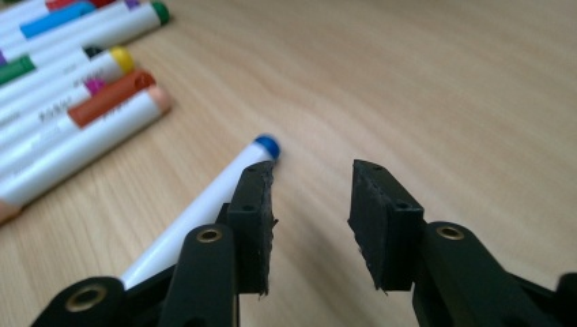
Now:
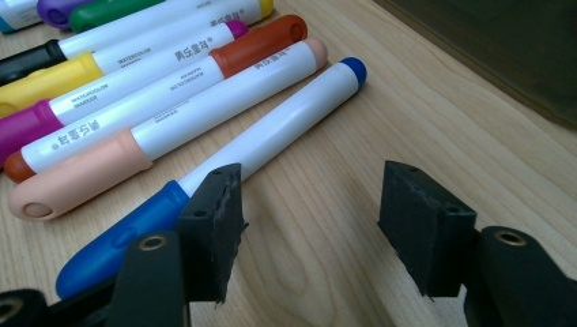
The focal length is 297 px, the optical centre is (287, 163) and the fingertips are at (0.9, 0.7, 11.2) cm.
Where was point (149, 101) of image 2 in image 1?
[10, 159]
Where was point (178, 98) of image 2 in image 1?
[35, 153]
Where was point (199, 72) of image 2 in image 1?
[56, 129]
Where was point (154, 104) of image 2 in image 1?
[14, 160]
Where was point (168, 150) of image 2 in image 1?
[32, 198]
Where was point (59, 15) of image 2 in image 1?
out of view
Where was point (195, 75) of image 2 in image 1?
[52, 131]
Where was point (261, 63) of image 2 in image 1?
[108, 114]
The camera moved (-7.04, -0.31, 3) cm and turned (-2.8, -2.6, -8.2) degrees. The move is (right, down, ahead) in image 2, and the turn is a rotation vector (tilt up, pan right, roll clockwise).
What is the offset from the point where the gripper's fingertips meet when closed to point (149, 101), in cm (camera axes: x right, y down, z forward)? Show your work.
Same point in image 1: (10, 159)
Lens distortion: small
With the camera's turn undone = (10, 159) rotated by (2.8, 2.6, 8.2) degrees = (37, 108)
Disparity in x = 37 - 149 = -112 px
Pixels from centre = 37 - 287 = -250 px
Depth = (focal length × move right - pixels from centre × move ahead) / disparity = (297 × (-7.04) - (-250) × 3) / (-112) = (-2090.88 - (-750)) / (-112) = -1340.88 / (-112) = 12.0 cm
Right of the camera = (x - centre x) × depth / focal length = (149 - 287) × 12.0 / 297 = -5.6 cm
Down from the camera = (y - centre y) × depth / focal length = (101 - 163) × 12.0 / 297 = -2.5 cm
From the fingertips = (right, down, depth) - fingertips = (-5.6, -2.5, 12.0) - (0.9, 0.7, 11.2) = (-6.5, -3.2, 0.8) cm
Would closing now pinch that exact spot? no
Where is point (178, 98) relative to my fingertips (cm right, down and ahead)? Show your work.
Same point in image 1: (35, 153)
Lens distortion: small
With the camera's turn undone = (35, 153) rotated by (2.8, 2.6, 8.2) degrees = (61, 105)
Disparity in x = 61 - 178 = -117 px
Pixels from centre = 61 - 287 = -226 px
Depth = (focal length × move right - pixels from centre × move ahead) / disparity = (297 × (-7.04) - (-226) × 3) / (-117) = (-2090.88 - (-678)) / (-117) = -1412.88 / (-117) = 12.1 cm
Right of the camera = (x - centre x) × depth / focal length = (178 - 287) × 12.1 / 297 = -4.4 cm
Down from the camera = (y - centre y) × depth / focal length = (98 - 163) × 12.1 / 297 = -2.6 cm
From the fingertips = (right, down, depth) - fingertips = (-4.4, -2.6, 12.1) - (0.9, 0.7, 11.2) = (-5.3, -3.3, 0.9) cm
Would closing now pinch that exact spot? no
